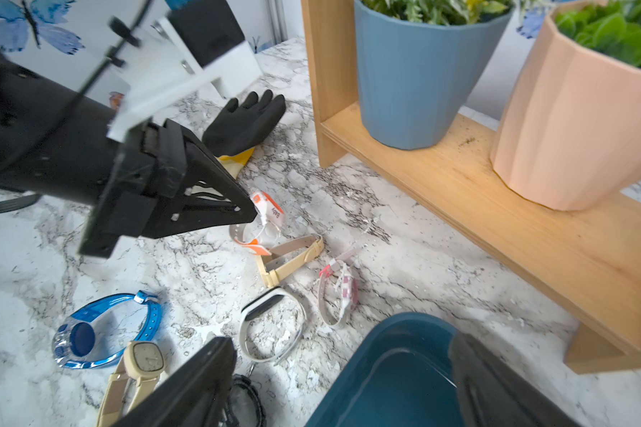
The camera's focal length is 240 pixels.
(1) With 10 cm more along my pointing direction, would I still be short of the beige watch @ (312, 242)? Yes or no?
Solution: Yes
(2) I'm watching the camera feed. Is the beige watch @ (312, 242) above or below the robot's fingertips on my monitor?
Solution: Above
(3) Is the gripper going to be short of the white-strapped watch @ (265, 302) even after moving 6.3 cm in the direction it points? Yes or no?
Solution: Yes
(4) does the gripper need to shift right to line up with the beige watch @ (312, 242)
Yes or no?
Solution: No
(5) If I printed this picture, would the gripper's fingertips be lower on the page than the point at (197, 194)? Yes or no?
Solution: Yes
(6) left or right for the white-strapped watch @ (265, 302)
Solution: left
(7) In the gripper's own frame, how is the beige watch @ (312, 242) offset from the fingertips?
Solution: 2.8 cm left, 7.6 cm down, 19.0 cm forward
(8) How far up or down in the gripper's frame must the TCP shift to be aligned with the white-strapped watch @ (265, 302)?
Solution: 9.9 cm down
